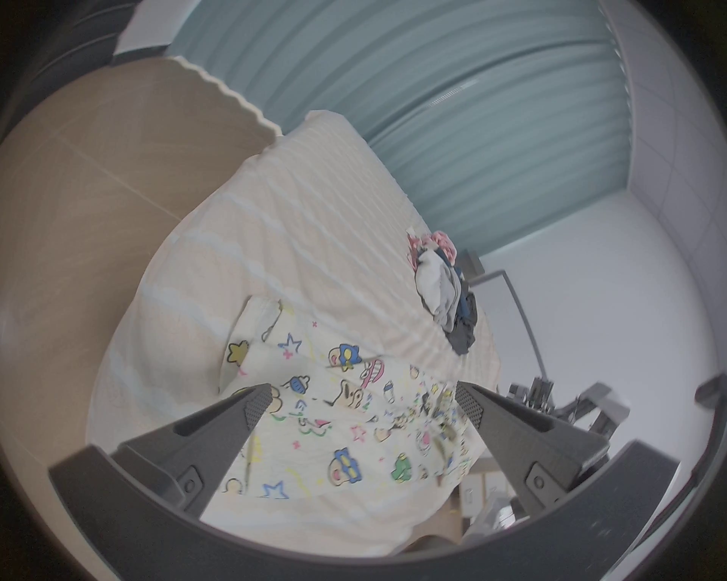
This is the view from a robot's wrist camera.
Please identify which of point (245, 268) and point (364, 224) is nearest the camera.
Point (245, 268)
Please identify which of point (288, 137) and point (382, 426) is nearest the camera.
Point (382, 426)
Please identify which of point (370, 273) and point (494, 172) is nearest the camera.
Point (370, 273)
how far point (288, 137) from point (494, 172)
Answer in centimeters.
160.3cm
Where along the depth axis is point (249, 178), counting from the camera? Answer in centimeters.
24.9cm
